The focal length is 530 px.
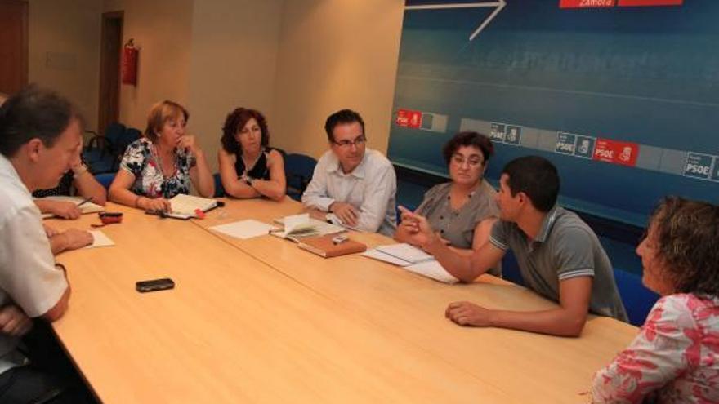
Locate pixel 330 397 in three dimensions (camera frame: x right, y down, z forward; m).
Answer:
(-0.07, 0.48, 1.31)

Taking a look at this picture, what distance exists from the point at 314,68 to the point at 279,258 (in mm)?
3586

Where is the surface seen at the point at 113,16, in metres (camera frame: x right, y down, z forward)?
(-3.39, -2.56, 7.36)

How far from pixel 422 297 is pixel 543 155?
1.89 metres

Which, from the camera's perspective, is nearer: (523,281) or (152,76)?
(523,281)

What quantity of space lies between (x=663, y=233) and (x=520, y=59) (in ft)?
8.58

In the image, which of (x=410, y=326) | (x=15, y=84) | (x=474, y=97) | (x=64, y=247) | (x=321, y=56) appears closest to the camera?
(x=410, y=326)

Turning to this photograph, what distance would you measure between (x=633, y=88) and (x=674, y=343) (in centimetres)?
233

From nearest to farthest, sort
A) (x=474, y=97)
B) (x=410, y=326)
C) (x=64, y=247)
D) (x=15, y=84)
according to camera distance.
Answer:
(x=410, y=326) < (x=64, y=247) < (x=474, y=97) < (x=15, y=84)

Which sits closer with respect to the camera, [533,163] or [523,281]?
[533,163]

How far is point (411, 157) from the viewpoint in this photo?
4457mm

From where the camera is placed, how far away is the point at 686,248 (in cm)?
121

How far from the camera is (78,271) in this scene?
1.95 m

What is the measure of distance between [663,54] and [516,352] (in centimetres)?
218

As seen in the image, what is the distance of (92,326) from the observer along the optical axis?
1.56 m

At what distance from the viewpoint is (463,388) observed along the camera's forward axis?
4.61ft

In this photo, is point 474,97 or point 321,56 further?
point 321,56

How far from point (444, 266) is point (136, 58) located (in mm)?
5791

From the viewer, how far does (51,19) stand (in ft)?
24.0

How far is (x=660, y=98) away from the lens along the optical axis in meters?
2.96

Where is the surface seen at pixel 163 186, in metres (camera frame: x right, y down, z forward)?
(-1.16, -0.09, 3.17)

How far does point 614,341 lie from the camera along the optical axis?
1.79 meters

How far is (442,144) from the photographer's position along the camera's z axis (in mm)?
4199
